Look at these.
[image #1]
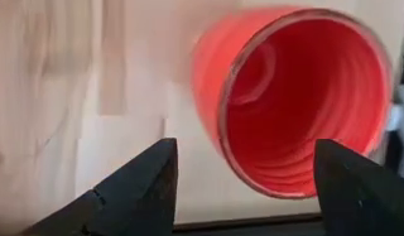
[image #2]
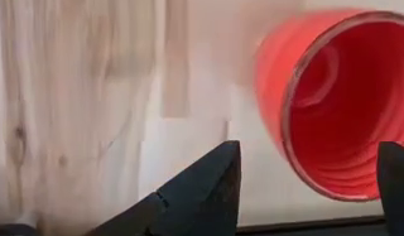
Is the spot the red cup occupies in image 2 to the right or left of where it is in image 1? right
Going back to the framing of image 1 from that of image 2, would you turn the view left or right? right
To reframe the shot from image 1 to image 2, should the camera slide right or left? left
